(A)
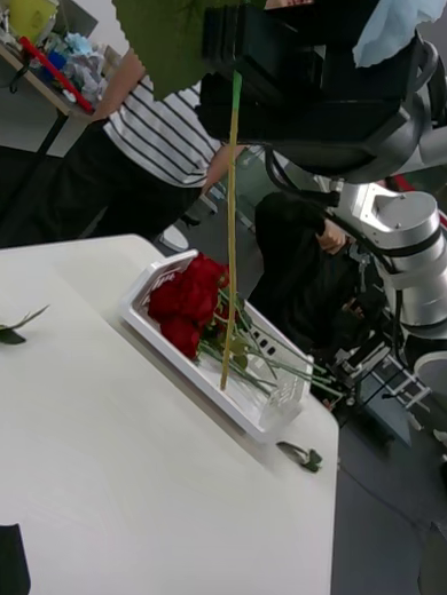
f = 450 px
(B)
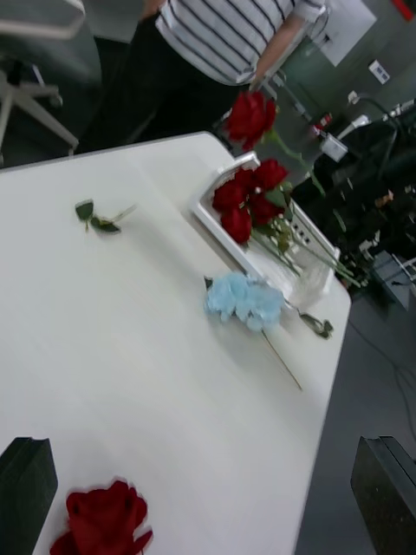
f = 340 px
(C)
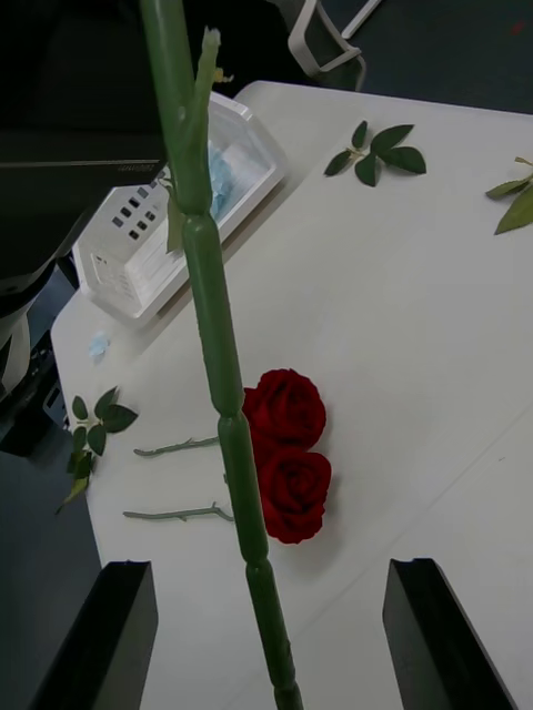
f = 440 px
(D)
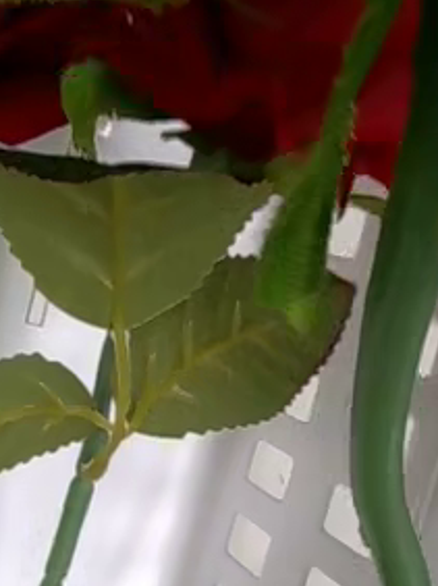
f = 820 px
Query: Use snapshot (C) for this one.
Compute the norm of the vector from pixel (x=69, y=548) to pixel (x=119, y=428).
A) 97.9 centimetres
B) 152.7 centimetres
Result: B
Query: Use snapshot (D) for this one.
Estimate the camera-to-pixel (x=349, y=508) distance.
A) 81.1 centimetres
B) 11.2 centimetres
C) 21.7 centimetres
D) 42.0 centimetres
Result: C
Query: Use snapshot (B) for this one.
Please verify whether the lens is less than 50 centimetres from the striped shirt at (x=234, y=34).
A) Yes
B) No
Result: B
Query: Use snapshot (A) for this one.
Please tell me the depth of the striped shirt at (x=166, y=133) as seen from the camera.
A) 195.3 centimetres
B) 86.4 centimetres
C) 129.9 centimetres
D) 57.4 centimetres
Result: C
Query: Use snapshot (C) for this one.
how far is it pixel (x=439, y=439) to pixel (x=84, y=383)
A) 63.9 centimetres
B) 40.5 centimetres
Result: A
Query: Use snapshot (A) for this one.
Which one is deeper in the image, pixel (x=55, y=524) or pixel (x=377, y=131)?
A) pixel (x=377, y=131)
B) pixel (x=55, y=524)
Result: B
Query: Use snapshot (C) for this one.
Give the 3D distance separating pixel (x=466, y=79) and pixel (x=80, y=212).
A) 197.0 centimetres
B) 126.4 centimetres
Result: A
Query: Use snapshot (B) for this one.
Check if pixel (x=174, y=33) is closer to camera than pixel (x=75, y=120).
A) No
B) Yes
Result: B
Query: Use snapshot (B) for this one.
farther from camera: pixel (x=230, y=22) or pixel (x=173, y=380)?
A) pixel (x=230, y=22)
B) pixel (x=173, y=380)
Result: A
